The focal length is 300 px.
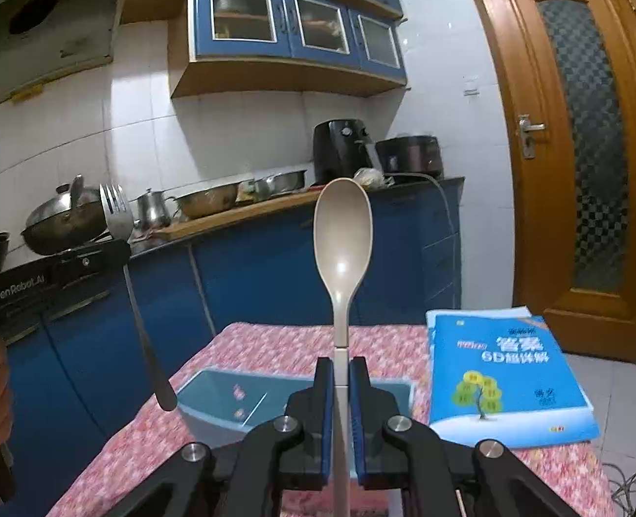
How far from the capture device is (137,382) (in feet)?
1.820

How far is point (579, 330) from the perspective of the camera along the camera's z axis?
910mm

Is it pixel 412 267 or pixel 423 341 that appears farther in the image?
pixel 412 267

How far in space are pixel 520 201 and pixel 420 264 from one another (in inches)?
20.95

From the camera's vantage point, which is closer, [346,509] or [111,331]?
[346,509]

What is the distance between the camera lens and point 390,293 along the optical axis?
3.559ft

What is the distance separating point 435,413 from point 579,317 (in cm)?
118.2

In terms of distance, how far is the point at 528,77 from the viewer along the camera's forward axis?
81.7 centimetres

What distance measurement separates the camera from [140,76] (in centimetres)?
87.0

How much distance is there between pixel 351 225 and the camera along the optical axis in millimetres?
147

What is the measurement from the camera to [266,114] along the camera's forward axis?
1.240 metres

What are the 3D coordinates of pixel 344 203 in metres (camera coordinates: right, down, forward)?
(0.013, -0.028, 0.152)

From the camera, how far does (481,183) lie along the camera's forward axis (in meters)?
1.256

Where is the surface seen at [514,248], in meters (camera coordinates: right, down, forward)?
(0.926, -0.068, 1.207)

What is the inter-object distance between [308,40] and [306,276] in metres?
0.926

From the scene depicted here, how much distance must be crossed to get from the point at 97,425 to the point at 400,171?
4.679ft

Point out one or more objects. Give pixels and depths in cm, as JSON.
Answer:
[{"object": "beige spoon", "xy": [341, 239], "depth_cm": 14.6}, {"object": "light blue utensil holder", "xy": [220, 403], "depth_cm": 25.9}, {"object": "blue booklet", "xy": [504, 376], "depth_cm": 29.3}, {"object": "table", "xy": [260, 342], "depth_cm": 51.1}]

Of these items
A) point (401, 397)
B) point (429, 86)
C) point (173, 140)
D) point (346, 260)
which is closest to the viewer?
point (346, 260)
